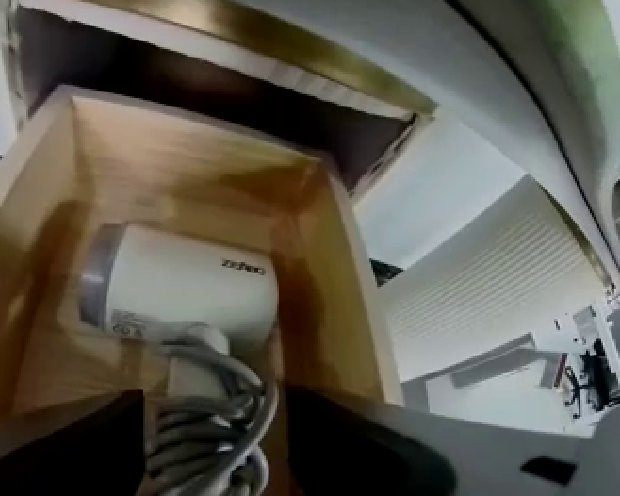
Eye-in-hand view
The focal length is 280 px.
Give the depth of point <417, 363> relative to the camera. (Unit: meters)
roughly 0.755m
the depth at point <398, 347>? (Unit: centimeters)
roughly 77.4cm
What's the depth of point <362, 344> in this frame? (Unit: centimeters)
roughly 17.8cm
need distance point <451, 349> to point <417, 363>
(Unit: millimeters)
roughly 107mm
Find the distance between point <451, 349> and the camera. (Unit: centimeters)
roughly 68.6cm
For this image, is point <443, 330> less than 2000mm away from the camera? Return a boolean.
true
